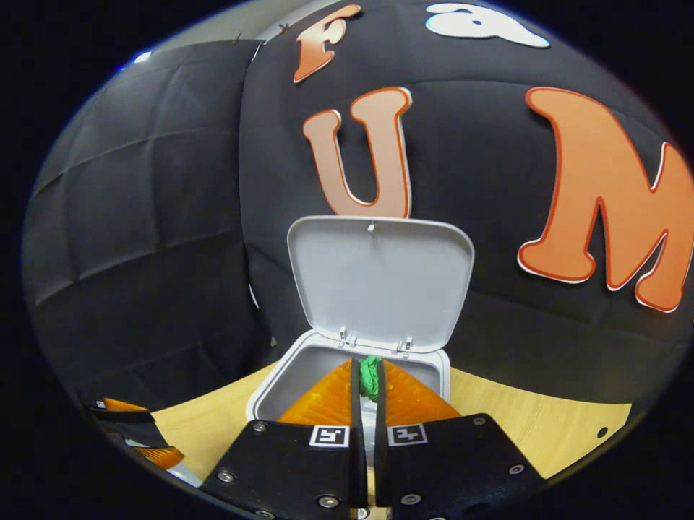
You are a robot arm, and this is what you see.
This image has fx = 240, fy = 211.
nearer the camera? pixel (x=452, y=435) or pixel (x=176, y=276)

Pixel (x=452, y=435).

How far does the camera sit from pixel (x=204, y=326)? (in inches)

Roughly 30.9 in.

distance from camera to pixel (x=437, y=430)? (in inches)

Roughly 2.1 in.

Verify: pixel (x=200, y=337) has smaller depth from the camera than pixel (x=313, y=412).

No.

How far from the camera would you say pixel (x=205, y=325) is? (in inches)

Roughly 31.1 in.

How distant is pixel (x=205, y=325) from pixel (x=313, y=412)? (in inches)

Roughly 36.6 in.

